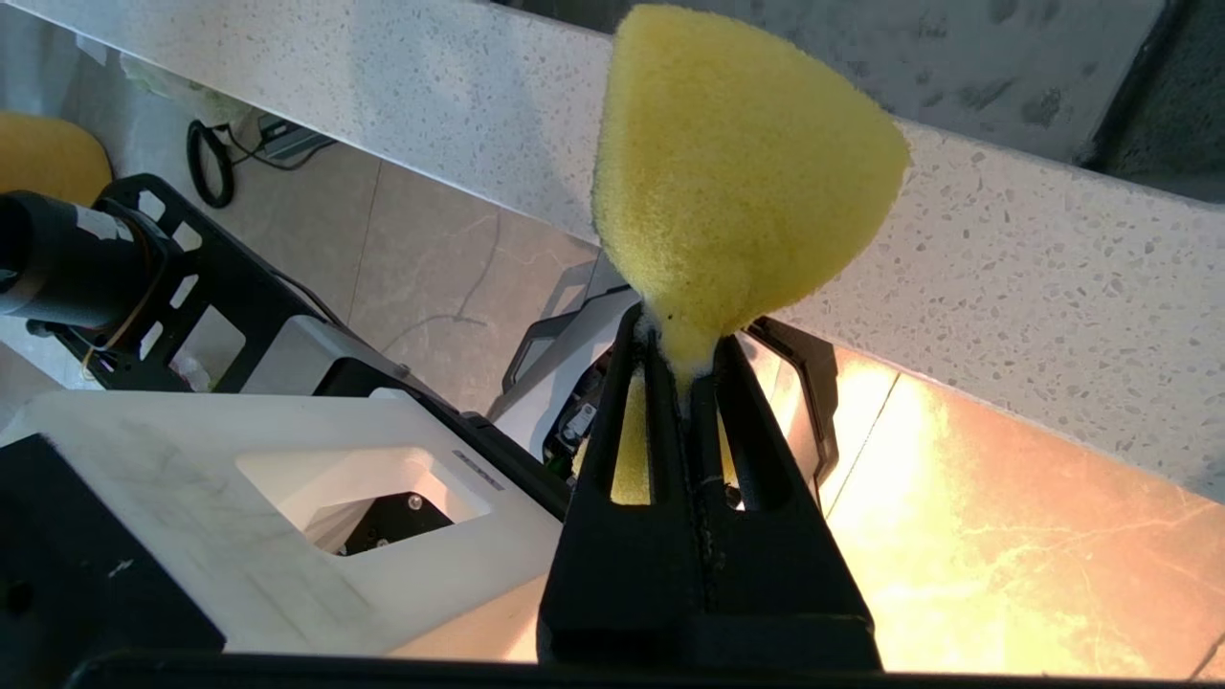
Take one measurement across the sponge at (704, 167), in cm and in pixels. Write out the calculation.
Physical size: about 5.3 cm
Opposite edges: (605, 252), (825, 65)
Size in the image = sqrt((825 - 605)^2 + (252 - 65)^2) = 289 px
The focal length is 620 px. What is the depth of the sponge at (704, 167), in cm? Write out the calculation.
Distance from the camera = focal length * physical size / size in the image = 620 * 5.3 / 289 = 11.4 cm
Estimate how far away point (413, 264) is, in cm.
153.9
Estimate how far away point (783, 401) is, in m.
0.951
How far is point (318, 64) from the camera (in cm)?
39.4
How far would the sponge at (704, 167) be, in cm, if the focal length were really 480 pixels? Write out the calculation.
Distance from the camera = focal length * physical size / size in the image = 480 * 5.3 / 289 = 8.8 cm
